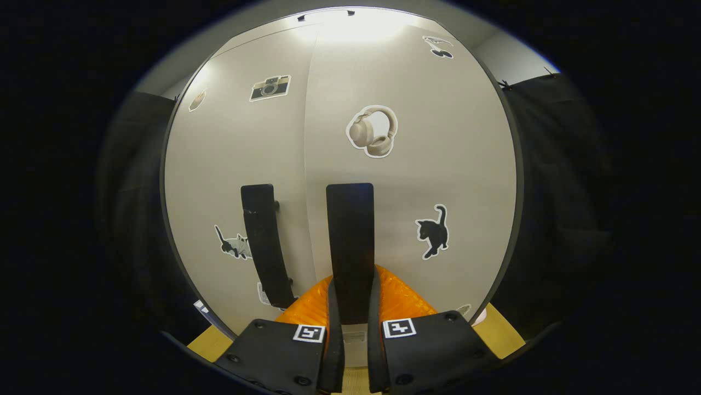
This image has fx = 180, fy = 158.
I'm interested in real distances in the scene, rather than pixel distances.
measured distance the spot at x=420, y=94 to the spot at x=468, y=286: 0.270 m.
depth at the spot at x=378, y=187: 0.152 m.
range to the spot at x=403, y=196: 0.154 m.
depth of the spot at x=441, y=174: 0.151 m.
the spot at x=326, y=250 camera range: 0.158 m.
